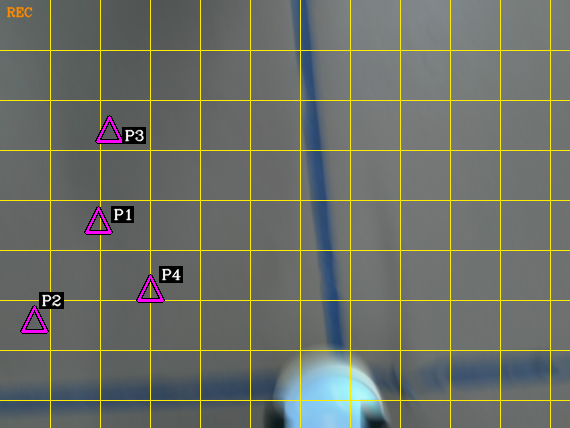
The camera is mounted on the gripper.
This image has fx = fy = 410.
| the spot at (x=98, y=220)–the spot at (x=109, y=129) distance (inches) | 2.4 |
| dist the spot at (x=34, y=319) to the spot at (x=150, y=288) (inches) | 3.2 |
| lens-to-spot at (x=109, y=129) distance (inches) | 10.7 |
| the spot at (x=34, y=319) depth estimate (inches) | 10.6 |
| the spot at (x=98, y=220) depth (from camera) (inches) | 10.6 |
